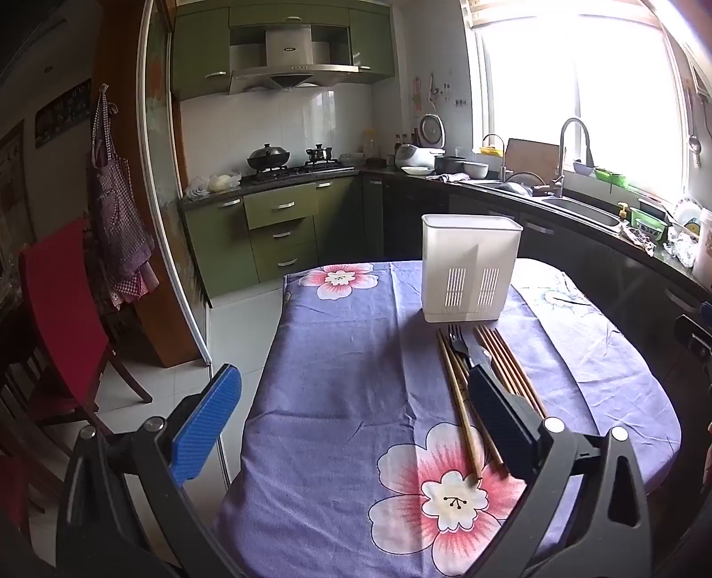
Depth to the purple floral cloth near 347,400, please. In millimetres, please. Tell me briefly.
It's about 302 millimeters away.
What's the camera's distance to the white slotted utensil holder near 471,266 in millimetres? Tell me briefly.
Looks like 358 millimeters.
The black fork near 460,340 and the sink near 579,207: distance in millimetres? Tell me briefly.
About 1166 millimeters apart.
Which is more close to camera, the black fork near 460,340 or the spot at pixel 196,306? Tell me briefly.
Should be the black fork near 460,340.
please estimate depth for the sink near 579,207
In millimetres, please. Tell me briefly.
It's roughly 921 millimeters from the lens.
